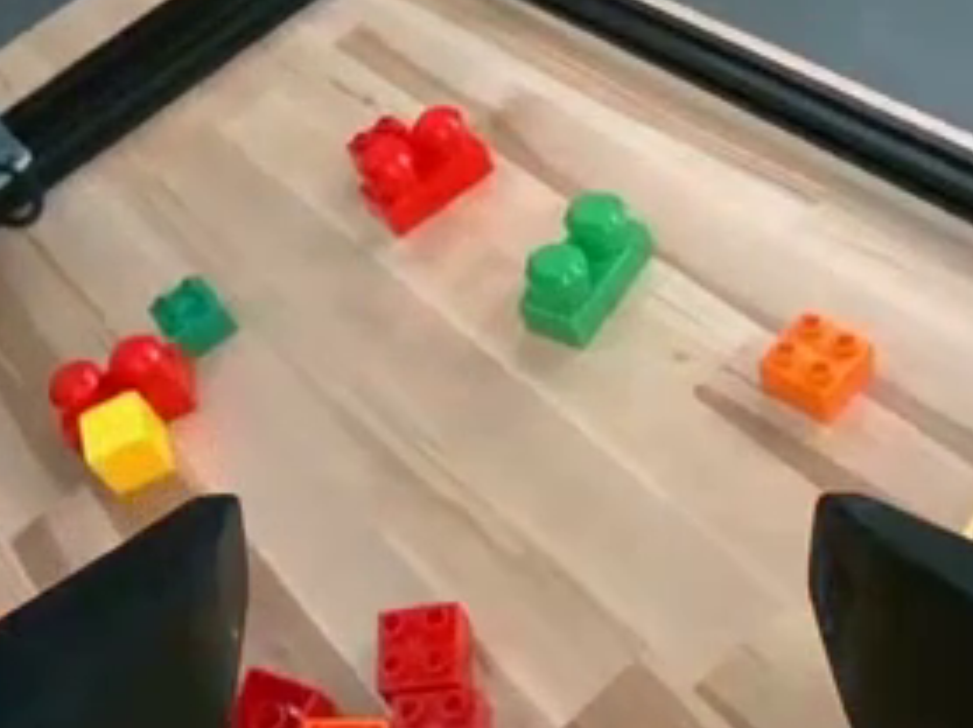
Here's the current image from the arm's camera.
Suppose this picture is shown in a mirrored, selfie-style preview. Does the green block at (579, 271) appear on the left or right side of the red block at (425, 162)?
left
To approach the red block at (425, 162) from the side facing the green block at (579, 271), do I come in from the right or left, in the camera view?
right
